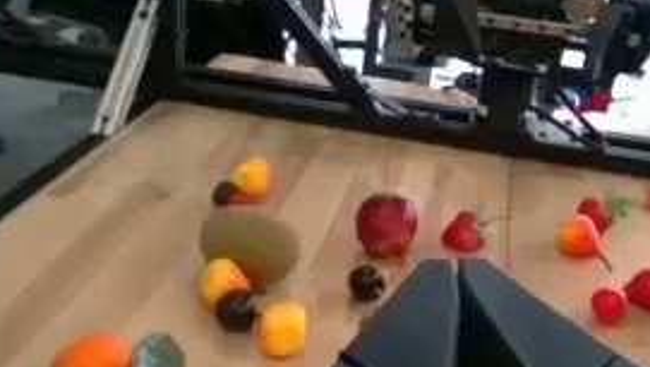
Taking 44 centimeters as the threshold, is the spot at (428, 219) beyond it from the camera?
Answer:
Yep
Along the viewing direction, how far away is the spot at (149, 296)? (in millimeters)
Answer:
523 millimeters
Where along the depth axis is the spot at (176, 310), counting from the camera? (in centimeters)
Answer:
51.1 centimeters
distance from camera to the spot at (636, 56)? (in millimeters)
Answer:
585 millimeters
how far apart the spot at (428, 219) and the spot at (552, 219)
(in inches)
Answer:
4.4 inches
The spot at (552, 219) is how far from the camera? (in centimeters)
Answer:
66.7 centimeters
